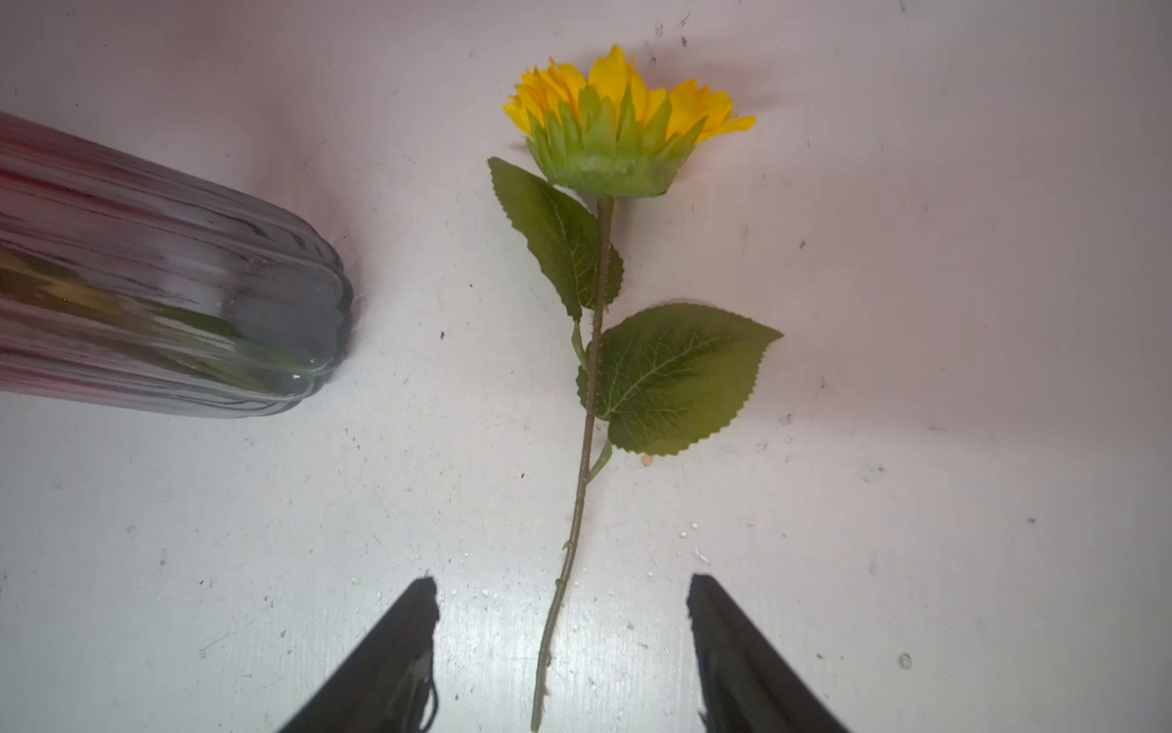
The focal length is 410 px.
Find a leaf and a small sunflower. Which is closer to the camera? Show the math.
Leaf: at (681, 355), depth: about 18.3 cm
Small sunflower: at (616, 133), depth: about 15.0 cm
Comparison: 15.0 < 18.3
Answer: small sunflower
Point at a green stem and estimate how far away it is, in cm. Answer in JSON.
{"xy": [592, 398], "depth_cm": 18.8}
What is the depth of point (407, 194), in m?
0.23
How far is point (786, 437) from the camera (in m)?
0.18
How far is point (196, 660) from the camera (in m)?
0.23
